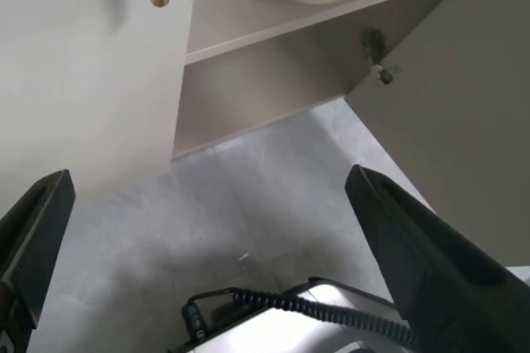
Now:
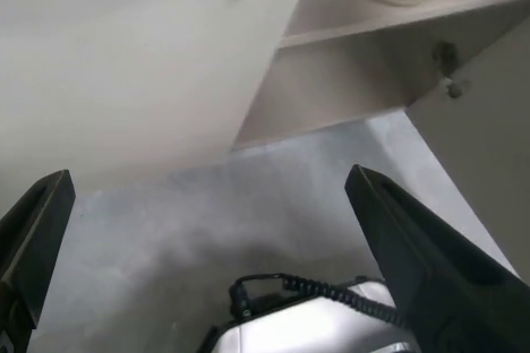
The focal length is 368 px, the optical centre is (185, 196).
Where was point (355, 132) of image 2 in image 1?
[300, 123]
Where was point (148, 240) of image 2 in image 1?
[103, 261]
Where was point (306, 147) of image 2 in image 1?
[253, 144]
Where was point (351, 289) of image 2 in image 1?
[301, 295]
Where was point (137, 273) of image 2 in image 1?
[95, 296]
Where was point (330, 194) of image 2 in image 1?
[282, 187]
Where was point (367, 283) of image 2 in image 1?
[318, 286]
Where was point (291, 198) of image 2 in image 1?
[244, 198]
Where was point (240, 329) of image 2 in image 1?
[194, 352]
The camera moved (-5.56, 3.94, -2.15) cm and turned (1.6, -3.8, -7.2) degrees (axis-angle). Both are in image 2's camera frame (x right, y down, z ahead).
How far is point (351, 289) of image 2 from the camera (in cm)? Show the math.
Same point in image 1: (301, 295)
Lens distortion: small
Corrected for the turn = (301, 295) rotated by (-1.6, 3.8, 7.2) degrees = (315, 324)
Parallax in x = 315 − 351 = -36 px
Pixels from centre = 315 − 185 = 130 px
Depth = (focal length × move right − pixels from centre × move ahead) / parallax = (368 × (-5.56) − 130 × (-2.15)) / (-36) = (-2046.08 − (-279.5)) / (-36) = -1766.58 / (-36) = 49.1 cm
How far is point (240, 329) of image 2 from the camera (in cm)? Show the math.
Same point in image 1: (194, 352)
Lens distortion: small
Corrected for the turn = (194, 352) rotated by (-1.6, 3.8, 7.2) degrees = (198, 366)
Parallax in x = 198 − 240 = -42 px
Pixels from centre = 198 − 185 = 13 px
Depth = (focal length × move right − pixels from centre × move ahead) / parallax = (368 × (-5.56) − 13 × (-2.15)) / (-42) = (-2046.08 − (-27.95)) / (-42) = -2018.13 / (-42) = 48.1 cm
